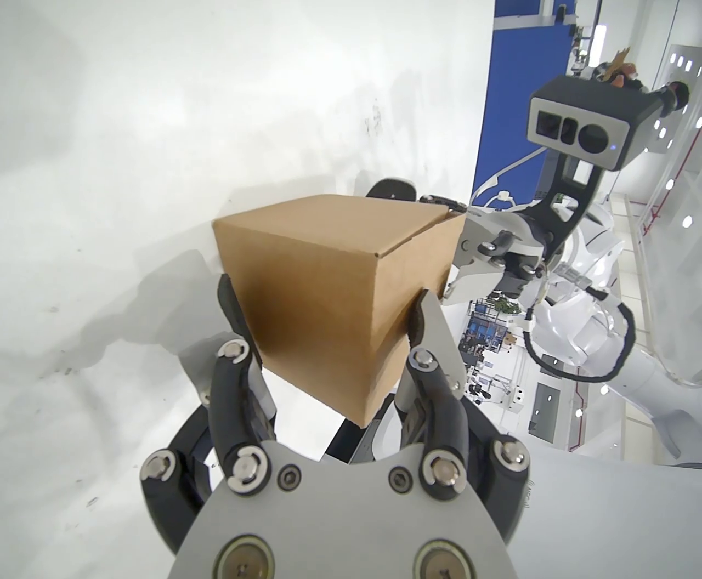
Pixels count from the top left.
[request] what depth is the spot at pixel (122, 176) at
Answer in millimeters.
[reply] The depth of the spot at pixel (122, 176) is 80 mm.
[request] what depth is the spot at pixel (415, 299) at
Answer in millimeters.
[reply] The depth of the spot at pixel (415, 299) is 119 mm.
[request] what depth is the spot at pixel (286, 238) at
Answer in millimeters.
[reply] The depth of the spot at pixel (286, 238) is 93 mm.
[request] what depth is the spot at pixel (106, 530) at
Answer in millimeters.
[reply] The depth of the spot at pixel (106, 530) is 104 mm.
[request] what depth is the spot at pixel (390, 367) at
Answer in millimeters.
[reply] The depth of the spot at pixel (390, 367) is 121 mm.
[request] what depth is the spot at pixel (83, 357) at
Answer in millimeters.
[reply] The depth of the spot at pixel (83, 357) is 85 mm.
[request] How far is it from the spot at pixel (415, 299) over to the spot at pixel (83, 357) in millimeters?
[reply] Taking depth into account, the spot at pixel (415, 299) and the spot at pixel (83, 357) are 128 mm apart.
[request] Could you tell me how far apart the spot at pixel (106, 530) and the spot at pixel (286, 238) really are in millimeters?
[reply] The distance of the spot at pixel (106, 530) from the spot at pixel (286, 238) is about 153 mm.
